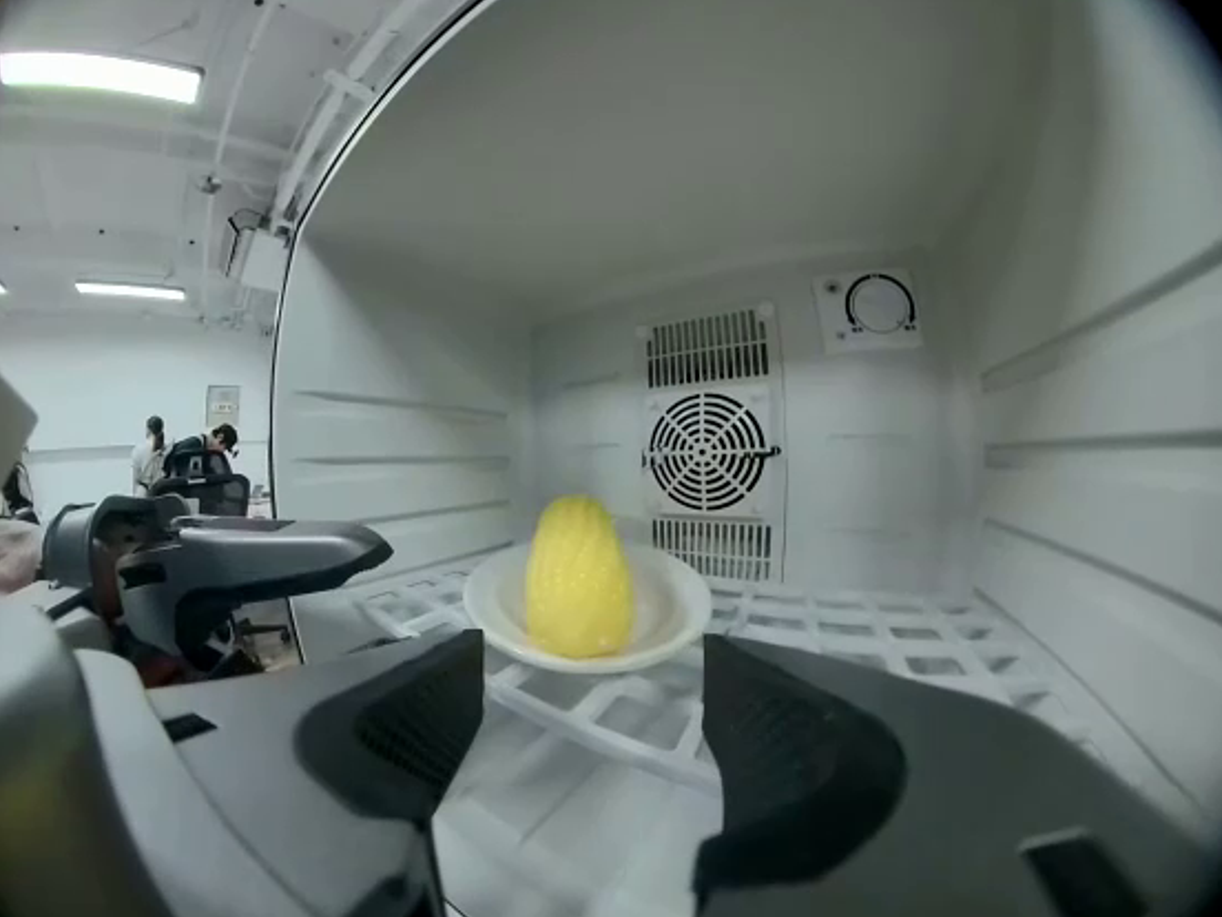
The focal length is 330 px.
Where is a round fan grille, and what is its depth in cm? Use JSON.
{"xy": [709, 450], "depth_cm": 21.7}
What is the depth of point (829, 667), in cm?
5.9
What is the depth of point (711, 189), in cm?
13.5
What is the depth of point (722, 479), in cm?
21.3
